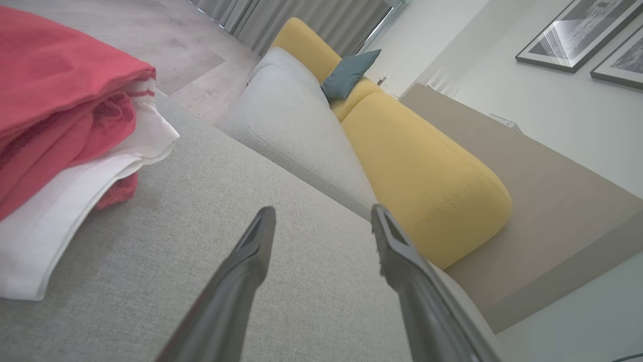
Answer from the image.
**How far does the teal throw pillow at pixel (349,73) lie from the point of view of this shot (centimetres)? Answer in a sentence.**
The teal throw pillow at pixel (349,73) lies at roughly 186.1 centimetres from the camera.

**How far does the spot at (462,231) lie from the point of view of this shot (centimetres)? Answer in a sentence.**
The spot at (462,231) lies at roughly 81.2 centimetres from the camera.

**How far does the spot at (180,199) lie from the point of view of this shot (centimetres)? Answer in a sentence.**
The spot at (180,199) lies at roughly 25.8 centimetres from the camera.

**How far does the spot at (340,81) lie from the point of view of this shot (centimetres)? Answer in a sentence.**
The spot at (340,81) lies at roughly 188.9 centimetres from the camera.

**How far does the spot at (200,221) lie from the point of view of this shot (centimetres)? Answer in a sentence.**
The spot at (200,221) lies at roughly 25.4 centimetres from the camera.

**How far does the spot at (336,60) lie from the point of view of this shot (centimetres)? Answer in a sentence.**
The spot at (336,60) lies at roughly 267.6 centimetres from the camera.

